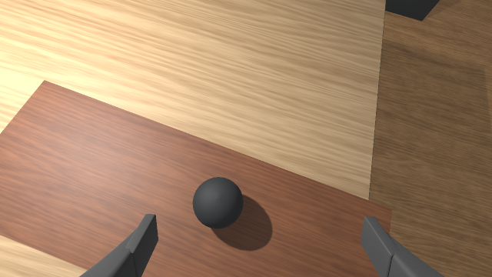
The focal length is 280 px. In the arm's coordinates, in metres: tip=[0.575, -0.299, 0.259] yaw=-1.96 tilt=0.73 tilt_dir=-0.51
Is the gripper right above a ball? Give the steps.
Ball: at (217, 203)
Spot straight below the gripper: (231, 248)
Gap right in the picture ≈ -0.022 m
Gap up in the picture ≈ 0.048 m
Picture right, in the arm's axes = (cos(yaw), sin(yaw)) = (cos(-1.96), sin(-1.96)) = (-0.379, -0.925)
Picture up, in the arm's axes = (-sin(yaw), cos(yaw)) = (0.925, -0.379)
Move = gap right * picture right + gap up * picture up = -0.022 * (-0.379, -0.925) + 0.048 * (0.925, -0.379) = (0.053, 0.002) m
New position = tip + move = (0.575, -0.299) + (0.053, 0.002) = (0.628, -0.297) m
Length of the move = sqrt(0.053^2 + 0.002^2) = 0.053 m
Lined up (within 0.02 m)? 0.053 >= 0.02, so no
